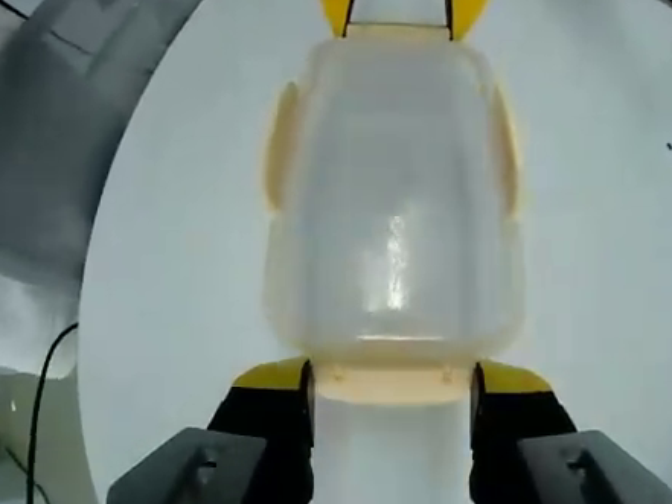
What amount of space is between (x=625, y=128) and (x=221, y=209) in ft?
1.250

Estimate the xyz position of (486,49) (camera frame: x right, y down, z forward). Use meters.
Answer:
(0.141, -0.197, 0.243)

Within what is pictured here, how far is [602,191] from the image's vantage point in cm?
19.6

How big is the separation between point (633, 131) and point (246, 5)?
46.7cm

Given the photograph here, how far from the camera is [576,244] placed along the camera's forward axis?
0.625 feet

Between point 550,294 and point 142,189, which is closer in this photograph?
point 550,294

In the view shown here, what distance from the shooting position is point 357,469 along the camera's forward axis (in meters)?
0.176

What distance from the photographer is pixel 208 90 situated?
26.5cm

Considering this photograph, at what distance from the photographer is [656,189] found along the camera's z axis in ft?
0.614

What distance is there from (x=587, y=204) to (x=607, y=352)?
0.391ft

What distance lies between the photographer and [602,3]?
0.259 meters

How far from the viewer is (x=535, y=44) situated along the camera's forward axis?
240mm

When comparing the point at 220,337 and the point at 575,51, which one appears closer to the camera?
the point at 220,337

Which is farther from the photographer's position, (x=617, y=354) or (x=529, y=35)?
(x=529, y=35)

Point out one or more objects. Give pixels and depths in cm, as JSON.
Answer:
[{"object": "latch", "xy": [393, 382], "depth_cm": 11.0}]

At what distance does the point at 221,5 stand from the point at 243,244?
33.1 cm

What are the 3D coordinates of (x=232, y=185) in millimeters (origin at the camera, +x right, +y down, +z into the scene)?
(-80, -49, 235)

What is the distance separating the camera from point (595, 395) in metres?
0.162
